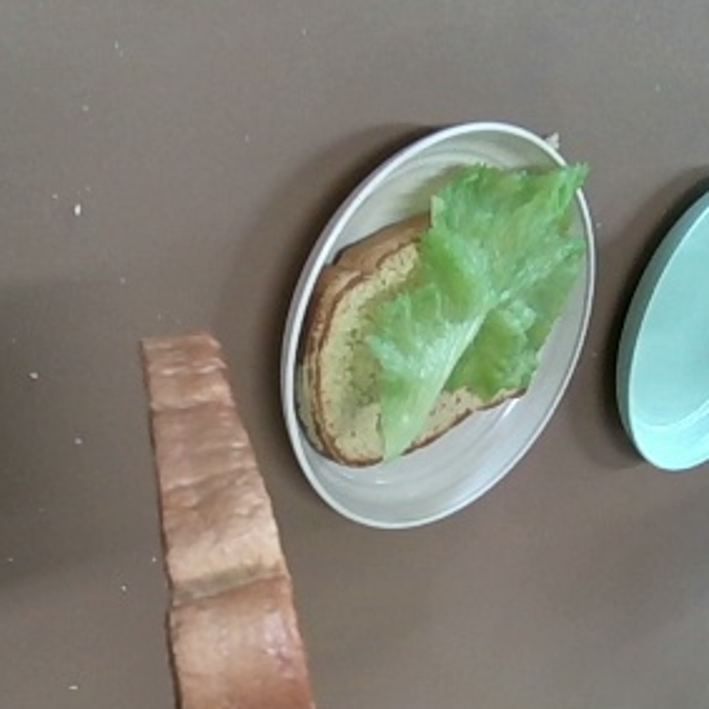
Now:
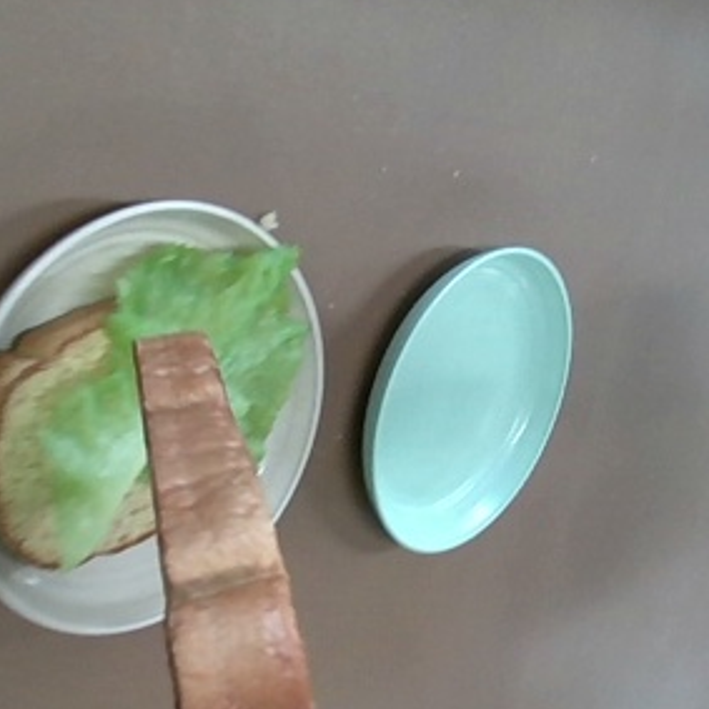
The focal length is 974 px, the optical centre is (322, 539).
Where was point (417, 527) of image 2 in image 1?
[660, 444]
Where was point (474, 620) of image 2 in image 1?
[700, 543]
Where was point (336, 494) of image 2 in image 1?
[589, 410]
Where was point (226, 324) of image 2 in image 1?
[523, 239]
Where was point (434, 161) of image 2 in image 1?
[705, 78]
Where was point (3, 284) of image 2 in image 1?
[331, 203]
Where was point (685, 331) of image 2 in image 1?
out of view
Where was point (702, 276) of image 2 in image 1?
out of view
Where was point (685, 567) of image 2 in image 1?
out of view
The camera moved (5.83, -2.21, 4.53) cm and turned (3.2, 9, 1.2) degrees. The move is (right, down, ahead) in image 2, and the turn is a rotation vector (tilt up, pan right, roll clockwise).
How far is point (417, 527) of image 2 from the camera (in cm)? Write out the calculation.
Same point in image 1: (660, 444)
Lens distortion: small
With the camera's turn undone = (660, 444) rotated by (-3.2, -9, -1.2) degrees = (494, 496)
Parallax in x = 494 - 417 = 77 px
Pixels from centre = 494 - 322 = 172 px
Depth = (focal length * move right - pixels from centre * move ahead) / parallax = (974 * 5.83 - 172 * 4.53) / 77 = (5678.42 - 779.16) / 77 = 4899.26 / 77 = 63.6 cm
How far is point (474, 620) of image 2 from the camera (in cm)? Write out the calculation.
Same point in image 1: (700, 543)
Lens distortion: small
With the camera's turn undone = (700, 543) rotated by (-3.2, -9, -1.2) degrees = (534, 590)
Parallax in x = 534 - 474 = 60 px
Pixels from centre = 534 - 322 = 212 px
Depth = (focal length * move right - pixels from centre * move ahead) / parallax = (974 * 5.83 - 212 * 4.53) / 60 = (5678.42 - 960.36) / 60 = 4718.06 / 60 = 78.6 cm
